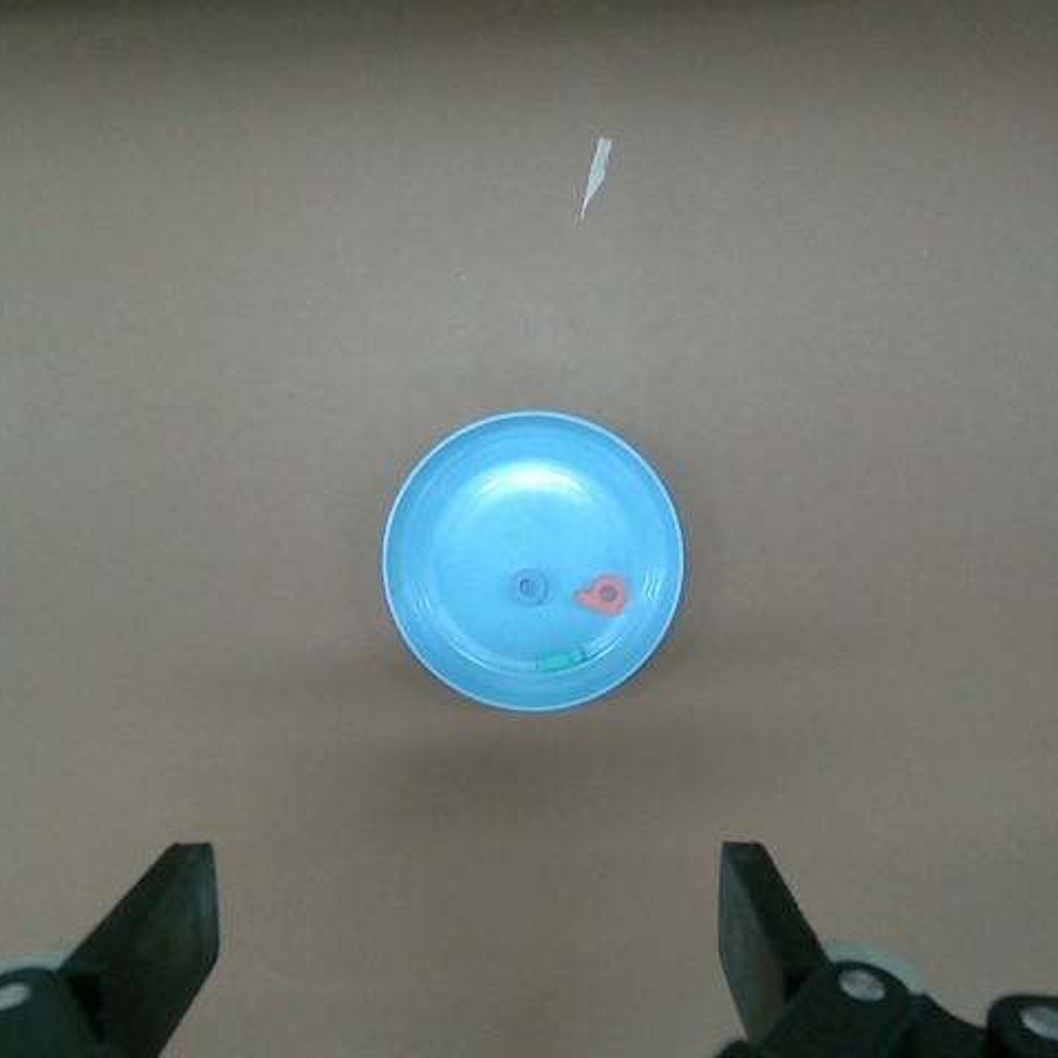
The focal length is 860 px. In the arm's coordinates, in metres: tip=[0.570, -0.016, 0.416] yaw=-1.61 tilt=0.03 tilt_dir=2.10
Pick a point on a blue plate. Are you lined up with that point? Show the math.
Blue plate: at (534, 545)
Spot straight below the gripper: (527, 565)
Error right in the picture ≈ 0.004 m
Error up in the picture ≈ 0.013 m
Picture right, in the arm's axes = (cos(yaw), sin(yaw)) = (cos(-1.61), sin(-1.61)) = (-0.039, -0.999)
Picture up, in the arm's axes = (-sin(yaw), cos(yaw)) = (0.999, -0.039)
Move = error right · picture right + error up · picture up = 0.004 · (-0.039, -0.999) + 0.013 · (0.999, -0.039) = (0.013, -0.005) m
Goal = tip + move = (0.570, -0.016) + (0.013, -0.005) = (0.583, -0.021) m
Length of the move = √(0.013² + (-0.005)²) = 0.014 m
Lined up (within 0.02 m)? 0.014 < 0.02, so yes
